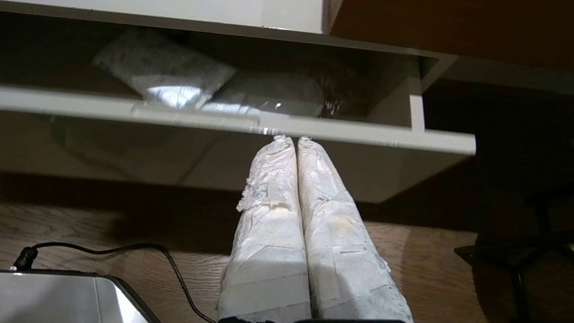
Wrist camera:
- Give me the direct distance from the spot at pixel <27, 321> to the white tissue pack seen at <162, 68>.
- 45.9 centimeters
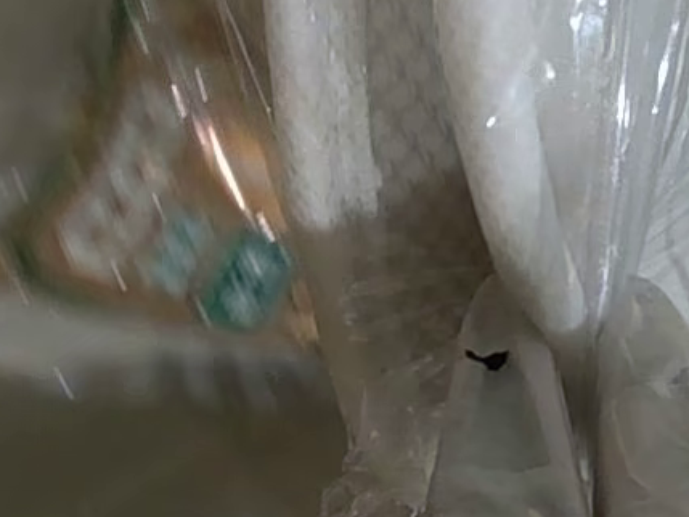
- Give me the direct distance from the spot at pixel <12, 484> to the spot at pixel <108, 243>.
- 11.0 centimeters
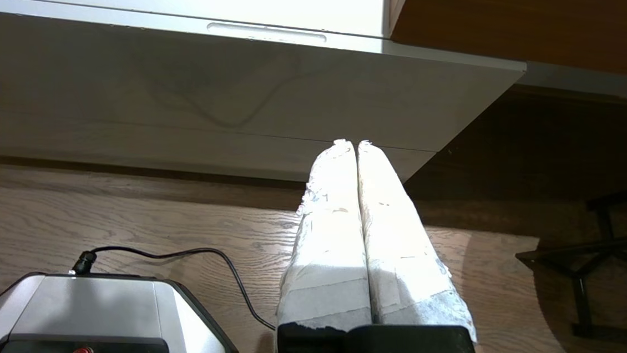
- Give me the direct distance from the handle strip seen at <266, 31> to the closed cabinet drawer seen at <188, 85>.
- 14.8 centimeters
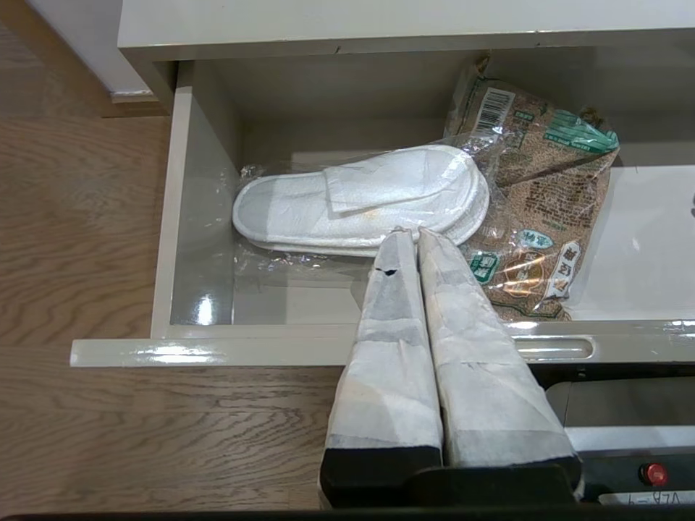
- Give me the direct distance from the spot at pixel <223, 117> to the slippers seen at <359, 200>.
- 17.6 centimeters
